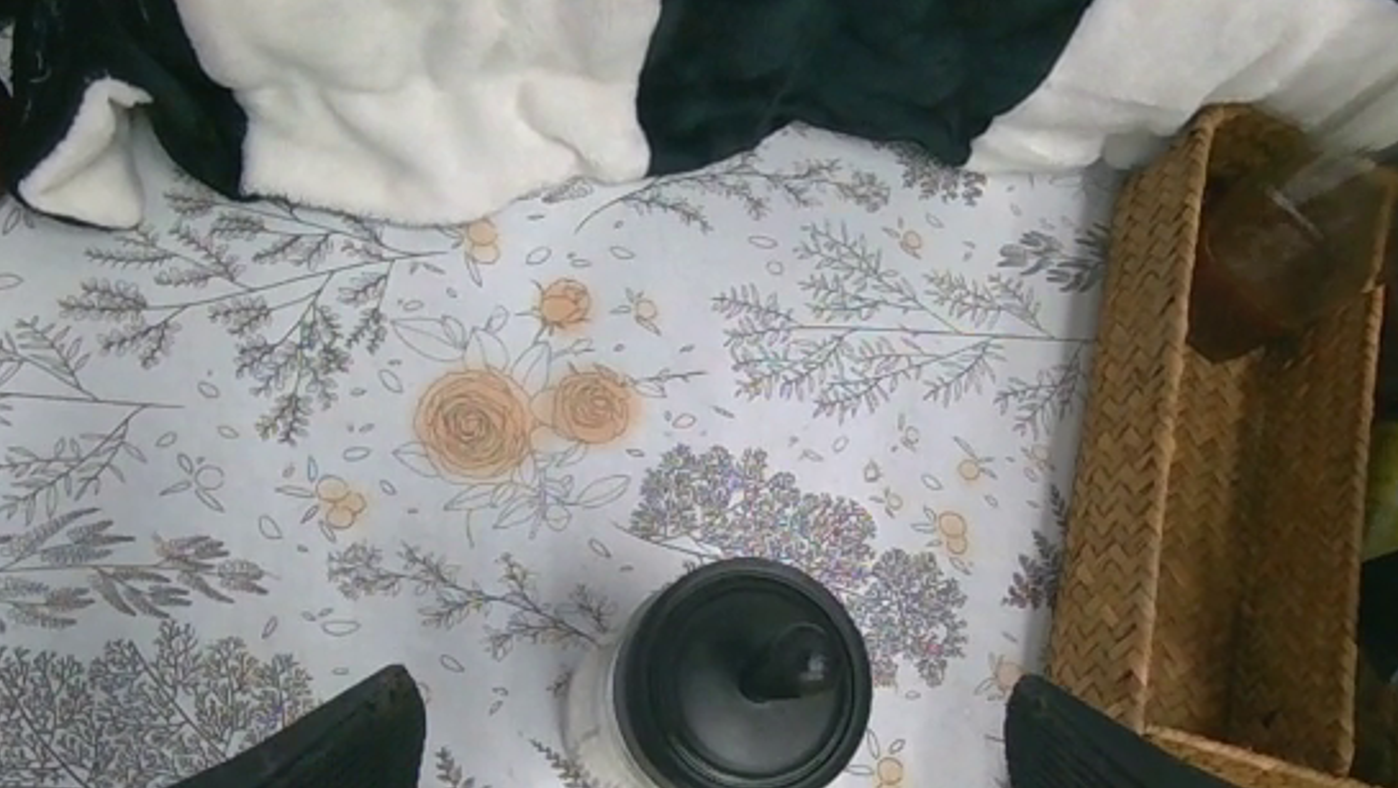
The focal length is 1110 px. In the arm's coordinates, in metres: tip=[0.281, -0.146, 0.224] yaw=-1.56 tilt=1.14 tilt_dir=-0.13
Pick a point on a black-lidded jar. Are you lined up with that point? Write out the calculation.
Black-lidded jar: at (716, 707)
Where the gripper would land if lowered vertically: (530, 775)
Offset right in the picture ≈ 0.030 m
Offset up in the picture ≈ 0.011 m
Picture right, in the arm's axes = (cos(yaw), sin(yaw)) = (cos(-1.56), sin(-1.56)) = (0.011, -1.000)
Picture up, in the arm's axes = (-sin(yaw), cos(yaw)) = (1.000, 0.011)
Move = offset right × picture right + offset up × picture up = 0.030 × (0.011, -1.000) + 0.011 × (1.000, 0.011) = (0.011, -0.030) m
Goal = tip + move = (0.281, -0.146) + (0.011, -0.030) = (0.292, -0.176) m
Distance to move = √(0.011² + (-0.030)²) = 0.032 m
Lined up (within 0.02 m)? 0.032 ≥ 0.02, so no
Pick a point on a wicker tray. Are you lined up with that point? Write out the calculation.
Wicker tray: at (1201, 645)
Where the gripper would land if lowered vertically: (530, 775)
Offset right in the picture ≈ 0.260 m
Offset up in the picture ≈ 0.054 m
Picture right, in the arm's axes = (cos(yaw), sin(yaw)) = (cos(-1.56), sin(-1.56)) = (0.011, -1.000)
Picture up, in the arm's axes = (-sin(yaw), cos(yaw)) = (1.000, 0.011)
Move = offset right × picture right + offset up × picture up = 0.260 × (0.011, -1.000) + 0.054 × (1.000, 0.011) = (0.057, -0.259) m
Goal = tip + move = (0.281, -0.146) + (0.057, -0.259) = (0.338, -0.405) m
Distance to move = √(0.057² + (-0.259)²) = 0.265 m
Lined up (within 0.02 m)? 0.265 ≥ 0.02, so no
